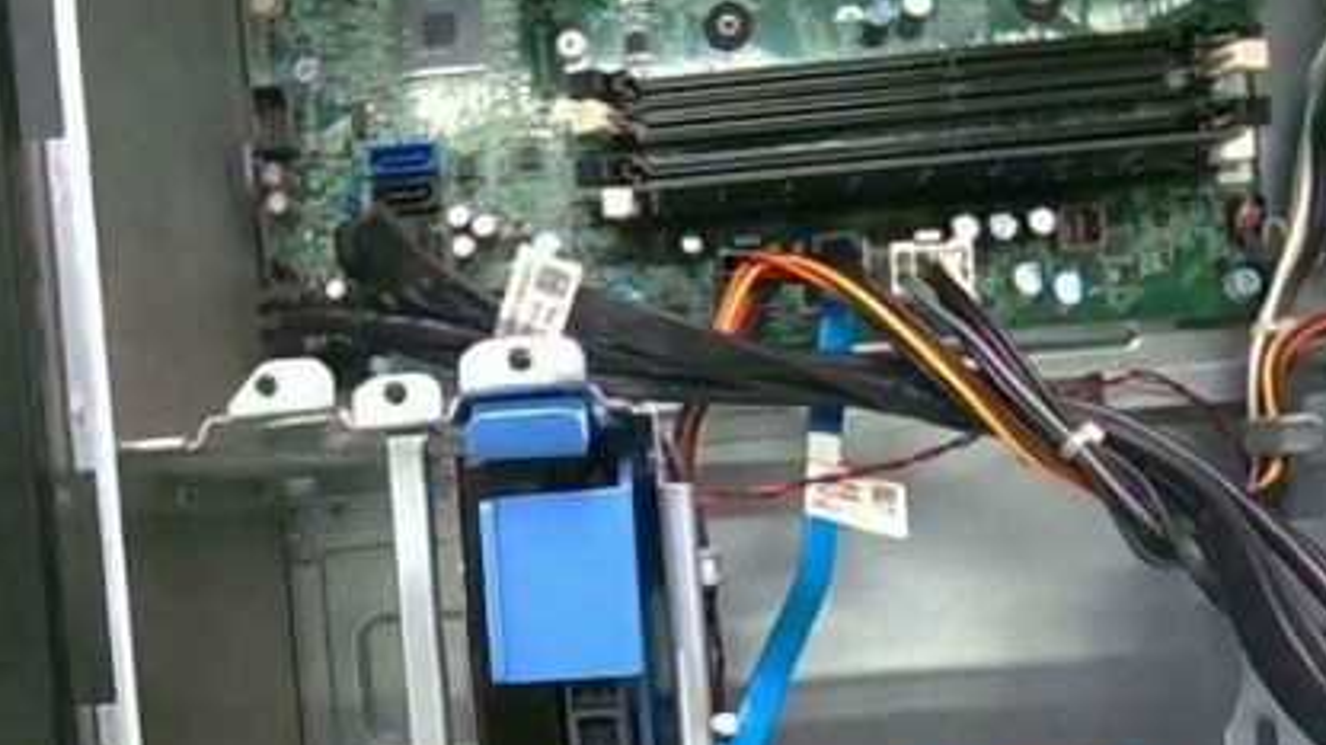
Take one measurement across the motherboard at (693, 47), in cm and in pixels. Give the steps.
Physical size ≈ 23.9 cm
Opposite edges: (247, 47), (1257, 47)
Size in pixels = 1257 − 247 = 1010 px
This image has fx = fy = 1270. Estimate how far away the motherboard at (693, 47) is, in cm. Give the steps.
Depth = focal length × physical size ÷ size in pixels = 1270 × 23.9 ÷ 1010 = 30.1 cm
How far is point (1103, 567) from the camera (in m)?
0.325
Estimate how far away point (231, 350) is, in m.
0.273
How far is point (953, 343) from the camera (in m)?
0.266
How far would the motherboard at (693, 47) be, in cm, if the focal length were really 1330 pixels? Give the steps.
Depth = focal length × physical size ÷ size in pixels = 1330 × 23.9 ÷ 1010 = 31.5 cm
